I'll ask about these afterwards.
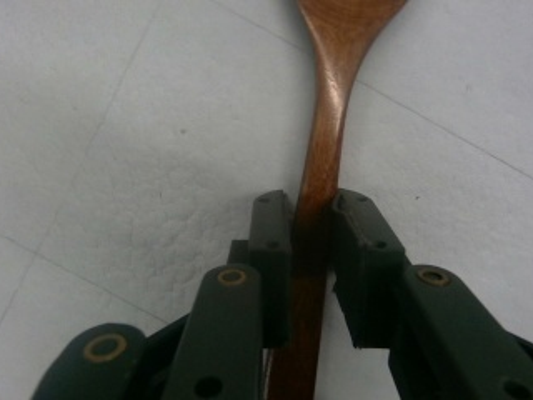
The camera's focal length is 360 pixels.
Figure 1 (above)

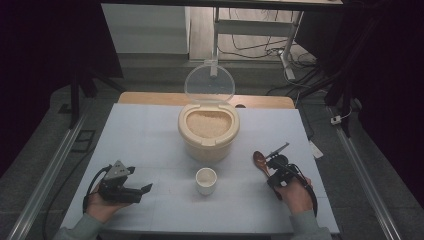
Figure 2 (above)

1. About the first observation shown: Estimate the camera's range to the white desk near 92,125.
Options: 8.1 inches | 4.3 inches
4.3 inches
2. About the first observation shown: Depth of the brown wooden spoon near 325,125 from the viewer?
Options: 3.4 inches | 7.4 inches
3.4 inches
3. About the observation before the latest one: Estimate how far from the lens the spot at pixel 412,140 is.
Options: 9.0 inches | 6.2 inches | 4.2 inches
4.2 inches
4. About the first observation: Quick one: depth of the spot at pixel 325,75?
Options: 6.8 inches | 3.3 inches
3.3 inches
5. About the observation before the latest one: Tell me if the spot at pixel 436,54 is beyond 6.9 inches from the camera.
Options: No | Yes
No
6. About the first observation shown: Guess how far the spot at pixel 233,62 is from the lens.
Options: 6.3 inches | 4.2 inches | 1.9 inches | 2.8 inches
4.2 inches
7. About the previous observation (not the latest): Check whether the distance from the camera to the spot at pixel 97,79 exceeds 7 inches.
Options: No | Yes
No
